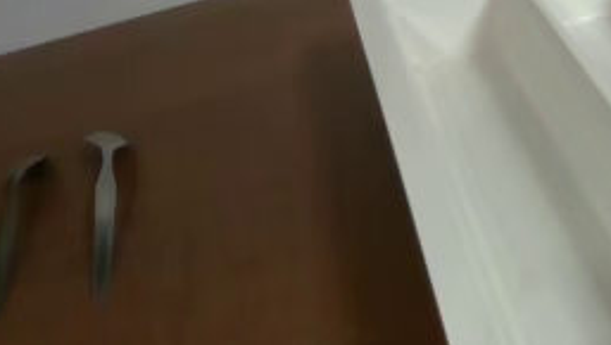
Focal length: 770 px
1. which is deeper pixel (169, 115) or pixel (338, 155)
pixel (169, 115)
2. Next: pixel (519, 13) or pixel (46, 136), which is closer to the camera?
pixel (519, 13)
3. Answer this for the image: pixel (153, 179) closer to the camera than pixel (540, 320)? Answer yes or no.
no
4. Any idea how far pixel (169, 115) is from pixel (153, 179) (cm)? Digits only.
6.4
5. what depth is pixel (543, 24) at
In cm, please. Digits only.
37.9
